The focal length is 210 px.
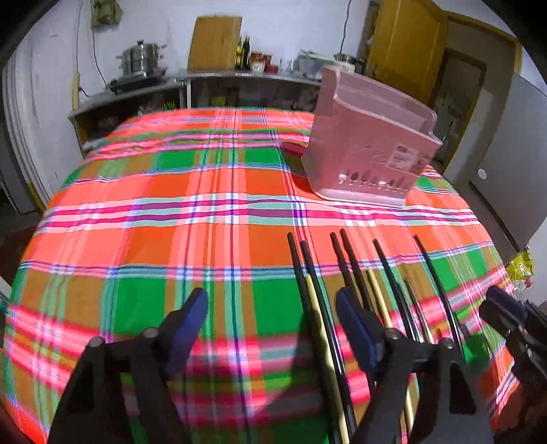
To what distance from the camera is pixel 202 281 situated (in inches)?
5.71

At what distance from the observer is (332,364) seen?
0.387 feet

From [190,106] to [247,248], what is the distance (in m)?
1.11

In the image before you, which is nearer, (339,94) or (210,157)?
(339,94)

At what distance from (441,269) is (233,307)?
9.05 inches

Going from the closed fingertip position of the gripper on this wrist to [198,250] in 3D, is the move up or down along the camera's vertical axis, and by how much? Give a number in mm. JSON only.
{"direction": "up", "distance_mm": 22}

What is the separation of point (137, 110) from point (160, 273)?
1.25m

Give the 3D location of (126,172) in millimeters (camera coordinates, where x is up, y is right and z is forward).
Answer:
(79, -183, 214)

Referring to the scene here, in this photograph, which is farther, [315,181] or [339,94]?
[315,181]

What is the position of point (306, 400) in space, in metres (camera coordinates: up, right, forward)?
(-0.104, 0.023, 0.101)

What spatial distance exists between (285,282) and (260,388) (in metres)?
0.08

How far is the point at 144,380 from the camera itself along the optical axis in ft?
0.15

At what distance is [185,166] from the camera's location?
0.23 meters

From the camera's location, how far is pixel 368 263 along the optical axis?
17.8 cm

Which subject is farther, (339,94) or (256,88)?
(256,88)

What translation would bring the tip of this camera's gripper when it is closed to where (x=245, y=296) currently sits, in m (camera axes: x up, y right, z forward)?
(-0.009, -0.017, 0.014)

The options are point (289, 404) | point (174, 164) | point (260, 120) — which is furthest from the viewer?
point (260, 120)

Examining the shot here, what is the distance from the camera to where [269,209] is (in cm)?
20.0

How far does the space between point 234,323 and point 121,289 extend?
91mm

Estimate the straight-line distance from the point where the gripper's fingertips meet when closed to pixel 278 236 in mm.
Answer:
63

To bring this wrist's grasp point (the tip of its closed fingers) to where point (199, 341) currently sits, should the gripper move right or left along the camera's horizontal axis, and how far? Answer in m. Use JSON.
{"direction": "left", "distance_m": 0.046}

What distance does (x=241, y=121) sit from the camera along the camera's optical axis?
1.240ft

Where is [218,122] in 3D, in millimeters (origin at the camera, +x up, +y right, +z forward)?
(223, -103, 365)

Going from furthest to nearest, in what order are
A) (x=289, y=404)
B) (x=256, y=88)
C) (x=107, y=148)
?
(x=256, y=88) > (x=107, y=148) > (x=289, y=404)

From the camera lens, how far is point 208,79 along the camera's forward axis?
1056 millimetres

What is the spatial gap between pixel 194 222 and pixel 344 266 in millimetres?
136

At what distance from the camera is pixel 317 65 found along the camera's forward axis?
3.455 ft
